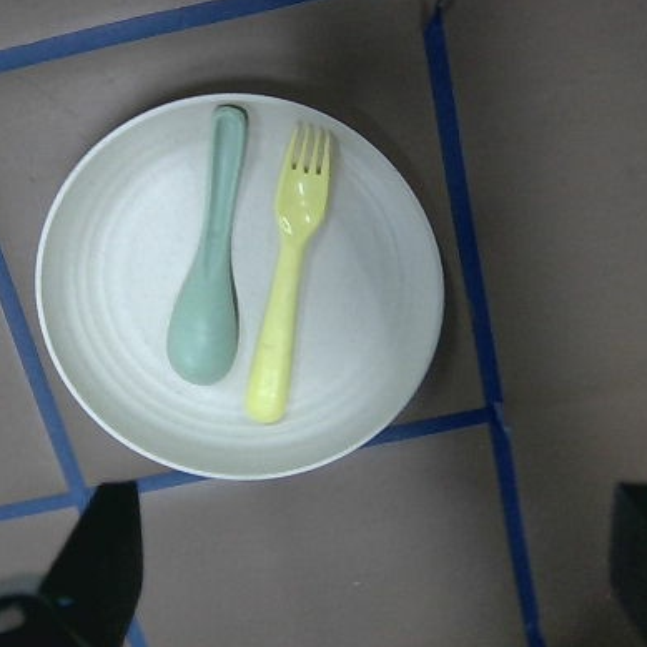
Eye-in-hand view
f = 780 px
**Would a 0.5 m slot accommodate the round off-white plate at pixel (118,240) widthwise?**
Yes.

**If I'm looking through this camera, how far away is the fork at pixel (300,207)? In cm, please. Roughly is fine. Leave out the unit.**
38

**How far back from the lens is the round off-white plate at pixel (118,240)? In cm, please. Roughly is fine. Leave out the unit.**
40

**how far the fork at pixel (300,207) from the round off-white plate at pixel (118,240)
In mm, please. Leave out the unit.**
96

